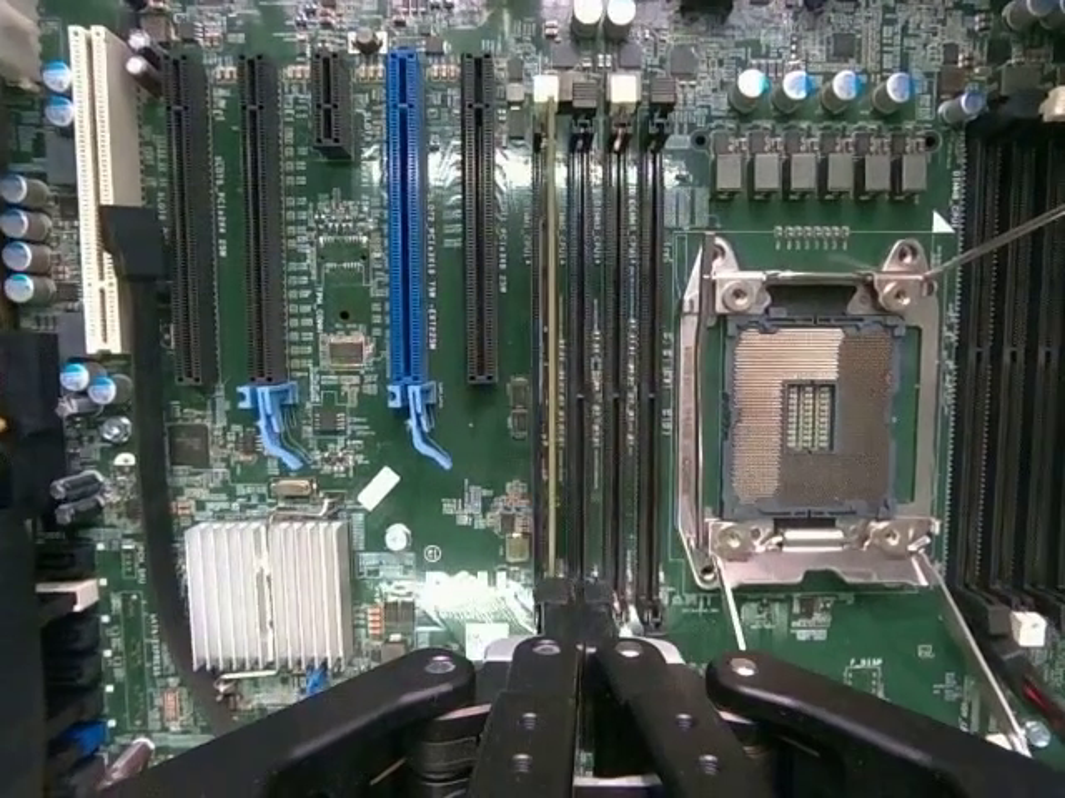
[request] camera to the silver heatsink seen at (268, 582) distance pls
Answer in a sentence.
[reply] From the lens, the silver heatsink seen at (268, 582) is about 18.8 cm away.
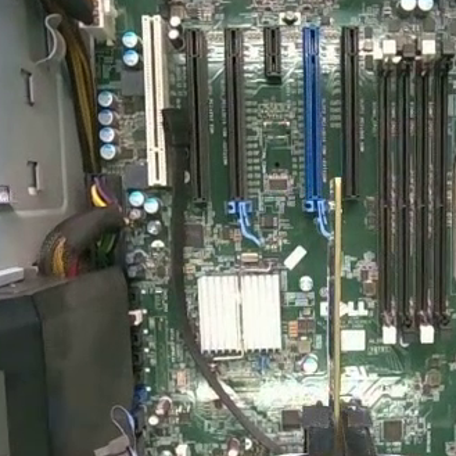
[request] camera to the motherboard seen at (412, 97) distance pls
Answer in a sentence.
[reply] From the lens, the motherboard seen at (412, 97) is about 29.4 cm away.
